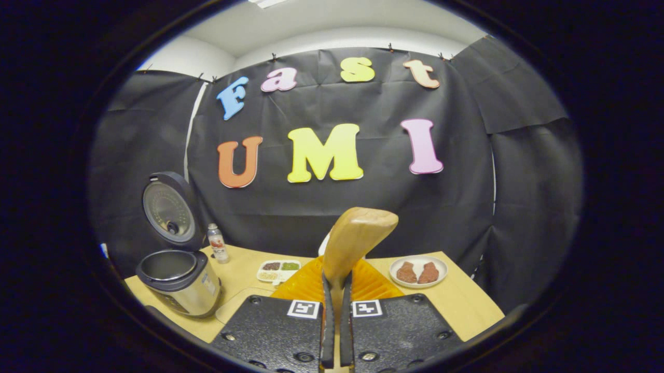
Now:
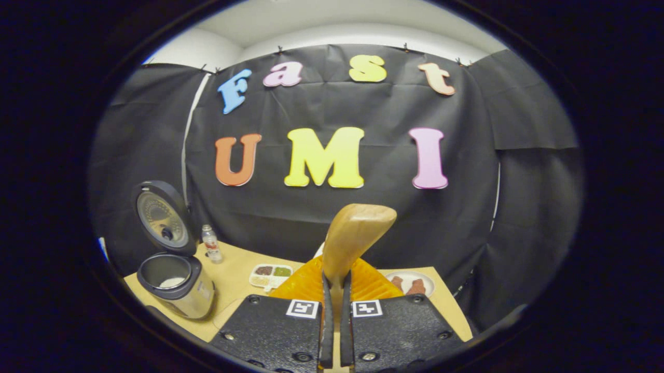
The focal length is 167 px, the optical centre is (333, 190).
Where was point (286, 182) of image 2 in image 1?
[289, 179]
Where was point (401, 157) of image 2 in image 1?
[396, 147]
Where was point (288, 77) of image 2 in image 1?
[284, 82]
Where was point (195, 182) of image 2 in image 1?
[199, 187]
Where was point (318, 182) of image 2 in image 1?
[320, 176]
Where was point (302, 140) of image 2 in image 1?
[302, 138]
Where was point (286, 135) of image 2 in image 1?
[286, 135]
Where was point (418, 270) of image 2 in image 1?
[427, 254]
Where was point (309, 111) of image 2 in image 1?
[307, 112]
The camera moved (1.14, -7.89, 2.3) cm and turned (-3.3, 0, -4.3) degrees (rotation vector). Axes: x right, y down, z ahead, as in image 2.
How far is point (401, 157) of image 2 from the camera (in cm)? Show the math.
In image 1: (396, 147)
Lens distortion: too large to triangulate
Depth ≈ 66.7 cm
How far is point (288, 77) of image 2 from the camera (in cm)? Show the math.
In image 1: (284, 82)
Lens distortion: too large to triangulate
Depth ≈ 71.8 cm
